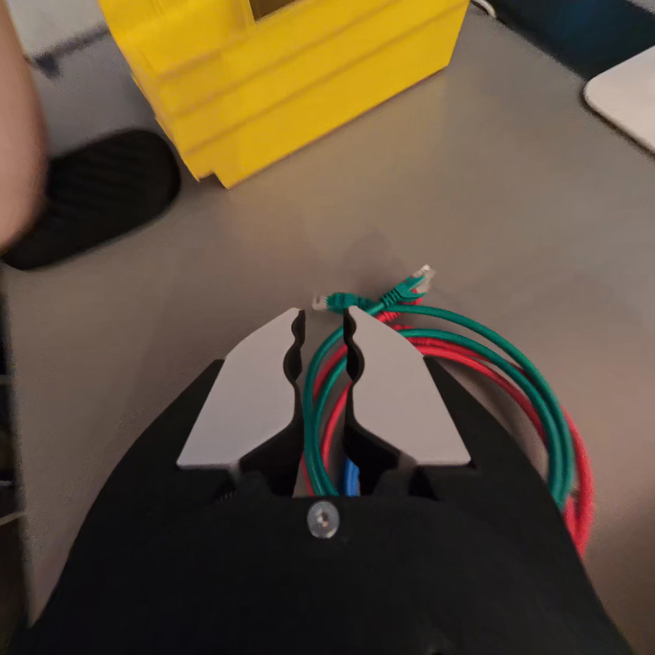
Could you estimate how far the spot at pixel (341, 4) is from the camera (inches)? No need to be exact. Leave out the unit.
7
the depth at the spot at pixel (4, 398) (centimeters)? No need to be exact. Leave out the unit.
34
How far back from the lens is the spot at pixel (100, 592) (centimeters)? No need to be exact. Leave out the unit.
4
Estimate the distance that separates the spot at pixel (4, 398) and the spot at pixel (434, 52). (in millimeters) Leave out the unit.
613
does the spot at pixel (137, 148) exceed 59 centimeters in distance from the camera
no
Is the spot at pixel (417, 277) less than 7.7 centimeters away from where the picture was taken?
no
